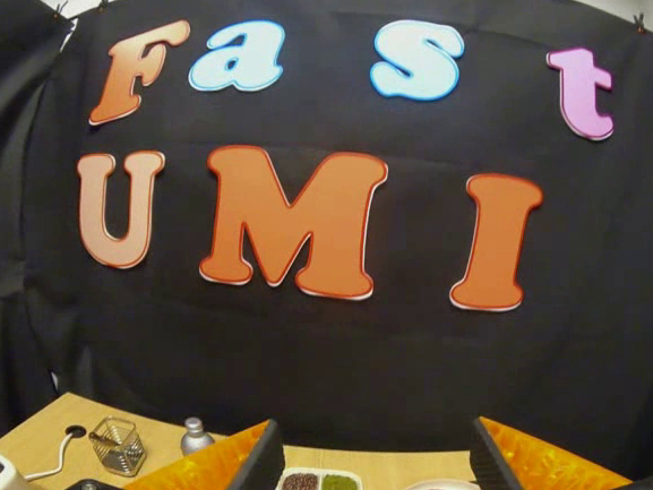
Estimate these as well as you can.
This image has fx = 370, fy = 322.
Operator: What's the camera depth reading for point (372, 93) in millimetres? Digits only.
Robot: 679
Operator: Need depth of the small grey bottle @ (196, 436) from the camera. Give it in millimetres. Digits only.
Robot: 469
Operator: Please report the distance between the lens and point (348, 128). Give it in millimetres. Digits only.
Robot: 689
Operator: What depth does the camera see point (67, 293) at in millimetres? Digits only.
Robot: 878
